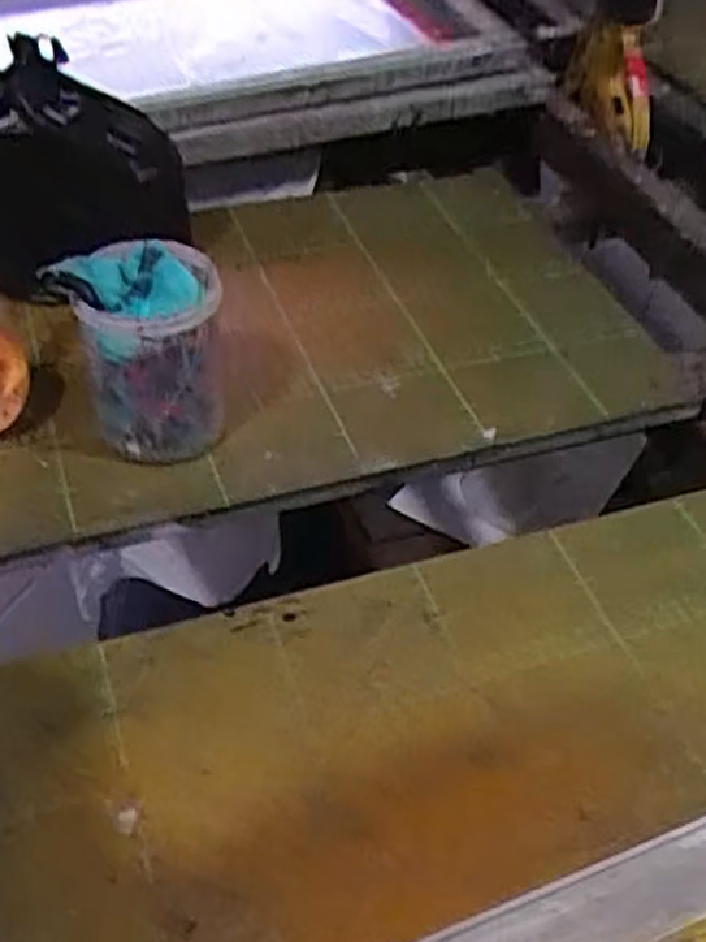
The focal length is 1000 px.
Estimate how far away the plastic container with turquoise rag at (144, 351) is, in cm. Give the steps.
Edges: (134, 240), (134, 461)
Actual size: about 15.3 cm
Apparent size = 461 - 240 = 221 px
Depth = focal length * actual size / apparent size = 1000 * 15.3 / 221 = 69.2 cm
